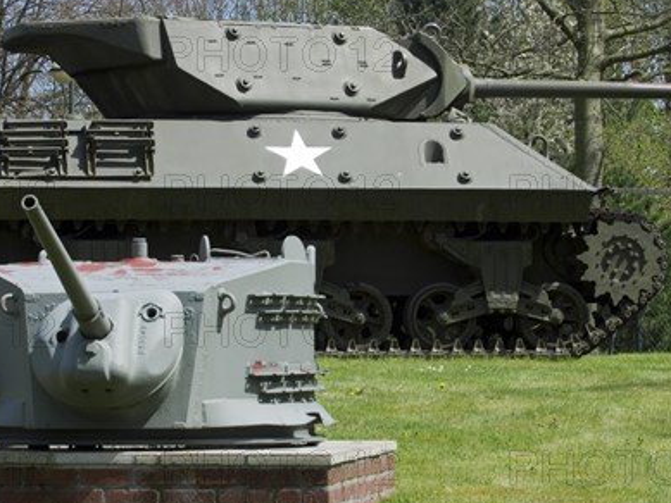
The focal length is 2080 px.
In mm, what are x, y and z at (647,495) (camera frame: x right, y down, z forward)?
(1629, 1273, 10847)

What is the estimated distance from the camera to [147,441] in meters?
9.56

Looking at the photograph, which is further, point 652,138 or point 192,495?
point 652,138

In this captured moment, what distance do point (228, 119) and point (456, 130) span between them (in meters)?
2.35

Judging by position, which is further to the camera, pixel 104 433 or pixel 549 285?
pixel 549 285

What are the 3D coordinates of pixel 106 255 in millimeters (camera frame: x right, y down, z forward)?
(-2306, 43, 20873)

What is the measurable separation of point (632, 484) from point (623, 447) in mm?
1754

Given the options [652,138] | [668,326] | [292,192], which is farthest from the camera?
[652,138]

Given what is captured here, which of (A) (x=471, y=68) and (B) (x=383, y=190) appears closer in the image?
(B) (x=383, y=190)

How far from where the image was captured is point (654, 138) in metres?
44.2

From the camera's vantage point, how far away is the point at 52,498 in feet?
30.6

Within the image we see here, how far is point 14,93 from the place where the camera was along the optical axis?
37.3m

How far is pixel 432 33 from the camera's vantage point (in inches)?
880

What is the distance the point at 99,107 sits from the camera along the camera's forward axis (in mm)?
21878

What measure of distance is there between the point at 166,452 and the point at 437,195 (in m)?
11.9

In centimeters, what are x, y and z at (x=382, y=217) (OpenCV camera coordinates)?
(48, -34, 2119)

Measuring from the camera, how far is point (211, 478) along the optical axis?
9248 mm

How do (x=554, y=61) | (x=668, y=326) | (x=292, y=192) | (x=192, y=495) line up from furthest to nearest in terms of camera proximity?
(x=554, y=61) > (x=668, y=326) > (x=292, y=192) > (x=192, y=495)

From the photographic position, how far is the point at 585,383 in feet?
56.9

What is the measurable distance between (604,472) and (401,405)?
3.80m

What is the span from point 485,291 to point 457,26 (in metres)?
11.9

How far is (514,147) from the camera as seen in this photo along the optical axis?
2153cm

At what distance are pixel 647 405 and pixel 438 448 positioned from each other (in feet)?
9.79
